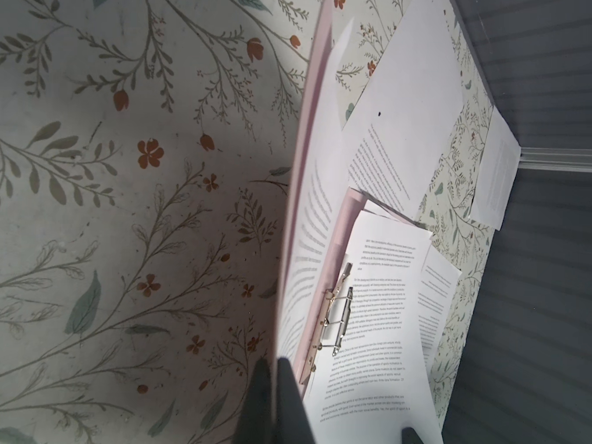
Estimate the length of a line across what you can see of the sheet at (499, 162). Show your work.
Actual size ≈ 20.8 cm
Edges: (484, 223), (508, 126)
Size in pixels = √((508 − 484)² + (223 − 126)²) = 100 px
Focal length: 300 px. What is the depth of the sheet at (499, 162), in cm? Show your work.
Depth = focal length × actual size ÷ size in pixels = 300 × 20.8 ÷ 100 = 62.4 cm
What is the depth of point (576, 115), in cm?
59.0
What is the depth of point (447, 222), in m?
0.517
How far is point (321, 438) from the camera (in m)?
0.345
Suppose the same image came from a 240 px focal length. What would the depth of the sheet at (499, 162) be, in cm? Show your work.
Depth = focal length × actual size ÷ size in pixels = 240 × 20.8 ÷ 100 = 49.9 cm
